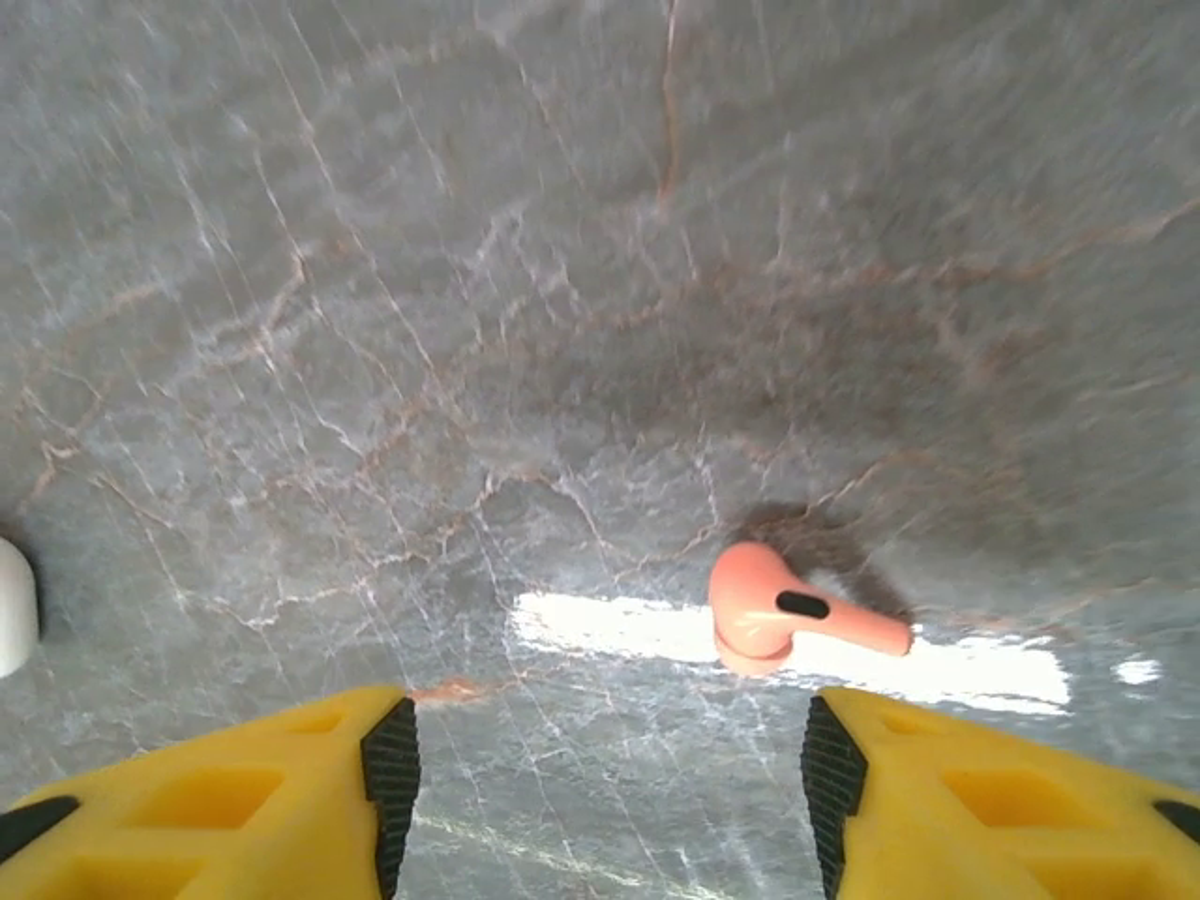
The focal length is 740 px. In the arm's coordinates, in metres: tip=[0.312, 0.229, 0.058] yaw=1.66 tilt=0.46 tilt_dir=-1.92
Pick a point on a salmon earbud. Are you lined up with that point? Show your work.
Salmon earbud: at (797, 610)
Spot straight below the gripper: (705, 585)
Offset right in the image ~ 0.018 m
Offset up in the image ~ 0.005 m, ignoring height (the point only appears below the landing spot because of the viewpoint)
Image right, in the arm's axes = (cos(yaw), sin(yaw)) = (cos(1.66), sin(1.66)) = (-0.089, 0.996)
Image up, in the arm's axes = (-sin(yaw), cos(yaw)) = (-0.996, -0.089)
Move = offset right * image right + offset up * image up = 0.018 * (-0.089, 0.996) + 0.005 * (-0.996, -0.089) = (-0.007, 0.017) m
Target = tip + move = (0.312, 0.229) + (-0.007, 0.017) = (0.305, 0.246) m
Distance to move = sqrt((-0.007)**2 + 0.017**2) = 0.018 m
Lined up (within 0.02 m)? 0.018 < 0.02, so yes
